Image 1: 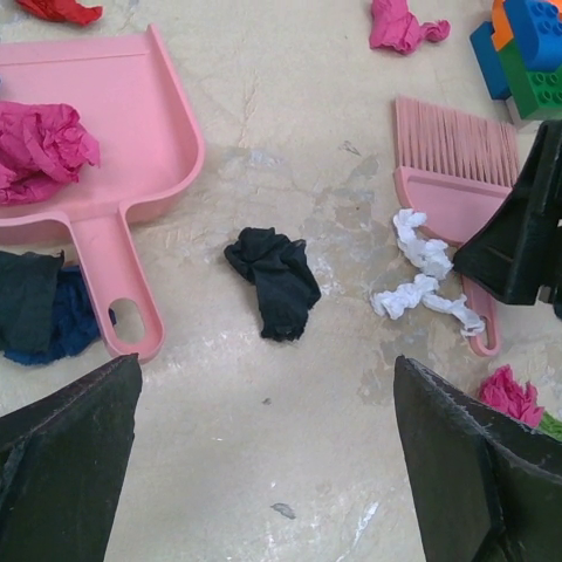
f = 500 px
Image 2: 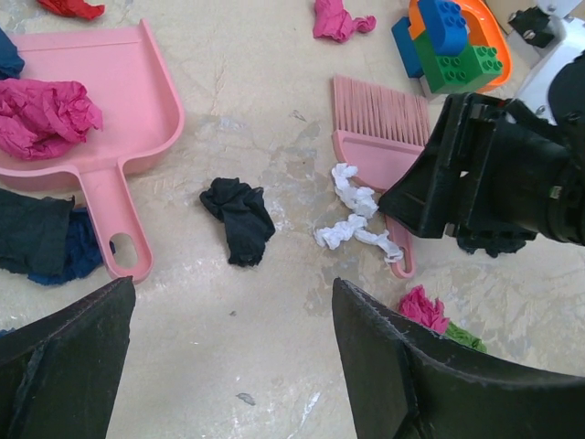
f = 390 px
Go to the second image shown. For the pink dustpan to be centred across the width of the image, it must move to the right.
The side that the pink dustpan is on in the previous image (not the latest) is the left.
